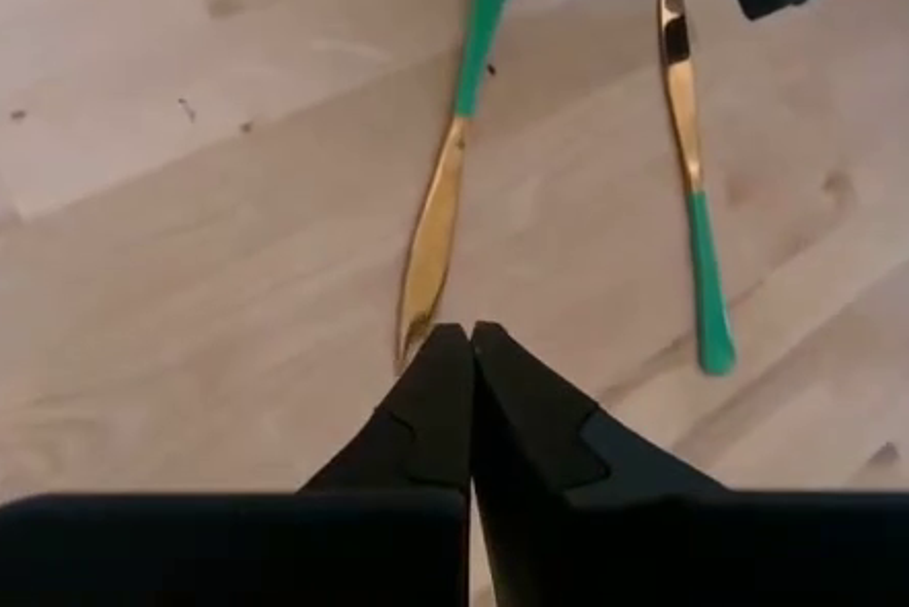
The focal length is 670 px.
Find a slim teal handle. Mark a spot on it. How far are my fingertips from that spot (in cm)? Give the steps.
Where the fingertips would meet: at (459, 359), depth ≈ 11.0 cm
Slim teal handle: at (714, 322), depth ≈ 36.7 cm
Ahead = object depth - fingertip depth = 36.7 - 11.0 = 25.7 cm
Right of the fingertips ≈ 16.5 cm
Down from the fingertips ≈ 2.5 cm
Total distance = √(ahead² + right² + down²) = √(25.7² + 16.5² + 2.5²) = 30.6 cm
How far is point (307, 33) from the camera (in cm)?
28.9
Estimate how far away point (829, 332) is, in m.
0.405
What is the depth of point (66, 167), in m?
0.253
